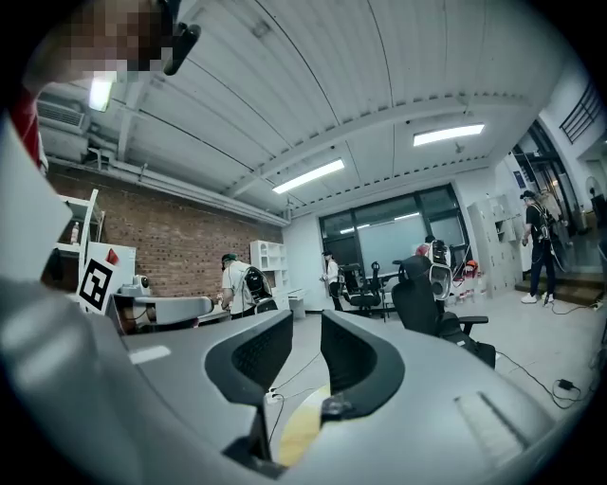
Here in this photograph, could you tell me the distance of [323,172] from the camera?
191.5 cm

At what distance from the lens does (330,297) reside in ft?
10.458

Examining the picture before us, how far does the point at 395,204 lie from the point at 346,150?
6.398ft

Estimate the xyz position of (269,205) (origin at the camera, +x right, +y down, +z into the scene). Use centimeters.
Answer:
(-90.6, -86.4, 341.6)

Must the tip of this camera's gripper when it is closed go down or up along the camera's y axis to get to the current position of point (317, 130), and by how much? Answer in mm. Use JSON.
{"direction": "up", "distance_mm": 1453}

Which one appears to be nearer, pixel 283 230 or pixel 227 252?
pixel 227 252

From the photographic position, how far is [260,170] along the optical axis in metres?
2.074

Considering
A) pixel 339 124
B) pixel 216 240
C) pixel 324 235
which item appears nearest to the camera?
pixel 339 124

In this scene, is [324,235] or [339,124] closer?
[339,124]

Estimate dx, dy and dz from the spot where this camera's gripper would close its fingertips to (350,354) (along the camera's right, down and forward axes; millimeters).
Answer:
(30, 7, -45)

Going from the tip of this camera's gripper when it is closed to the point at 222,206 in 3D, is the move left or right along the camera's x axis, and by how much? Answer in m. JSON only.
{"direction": "left", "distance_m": 1.526}

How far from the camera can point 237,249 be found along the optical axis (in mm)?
2706

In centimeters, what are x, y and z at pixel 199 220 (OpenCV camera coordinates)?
(-184.4, -34.0, 212.0)

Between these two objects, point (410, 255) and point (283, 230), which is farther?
point (283, 230)

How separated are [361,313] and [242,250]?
2756 mm

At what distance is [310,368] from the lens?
134.7cm

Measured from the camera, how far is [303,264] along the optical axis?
3621mm

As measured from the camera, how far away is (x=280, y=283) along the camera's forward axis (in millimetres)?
3256

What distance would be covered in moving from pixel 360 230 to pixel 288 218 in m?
1.884

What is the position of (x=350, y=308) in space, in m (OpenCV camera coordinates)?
(0.947, 1.478, 2.834)

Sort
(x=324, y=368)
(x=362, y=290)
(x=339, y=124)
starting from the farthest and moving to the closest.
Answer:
(x=362, y=290) > (x=339, y=124) > (x=324, y=368)

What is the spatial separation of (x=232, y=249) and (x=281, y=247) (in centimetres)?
119.2

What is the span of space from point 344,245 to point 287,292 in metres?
1.778

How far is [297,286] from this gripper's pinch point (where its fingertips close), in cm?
368.1

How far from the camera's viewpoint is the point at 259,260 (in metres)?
2.789

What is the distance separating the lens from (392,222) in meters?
3.047

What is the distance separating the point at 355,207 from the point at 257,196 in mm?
2393
